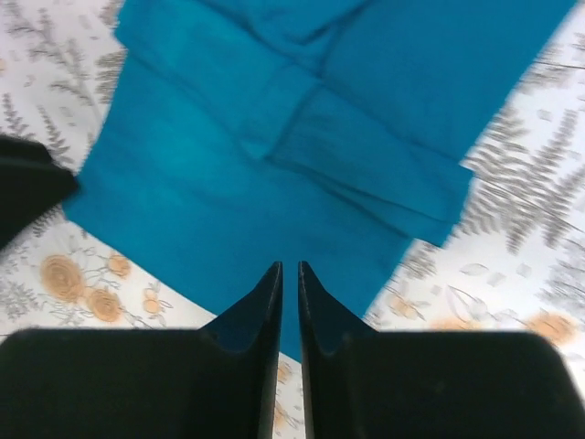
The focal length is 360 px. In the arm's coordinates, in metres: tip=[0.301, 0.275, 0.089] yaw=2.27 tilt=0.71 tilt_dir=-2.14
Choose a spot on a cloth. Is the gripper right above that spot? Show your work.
Cloth: at (220, 98)
Where the gripper would land: (320, 232)
Error right in the picture: about -0.050 m
Error up in the picture: about 0.075 m
Picture right, in the arm's axes = (cos(yaw), sin(yaw)) = (cos(2.27), sin(2.27)) = (-0.644, 0.765)
Picture up, in the arm's axes = (-sin(yaw), cos(yaw)) = (-0.765, -0.644)
Move = error right * picture right + error up * picture up = -0.050 * (-0.644, 0.765) + 0.075 * (-0.765, -0.644) = (-0.025, -0.087) m
Goal = tip + move = (0.301, 0.275) + (-0.025, -0.087) = (0.276, 0.188) m
Distance to move = sqrt((-0.025)^2 + (-0.087)^2) = 0.091 m
Lined up (within 0.02 m)? 0.091 >= 0.02, so no
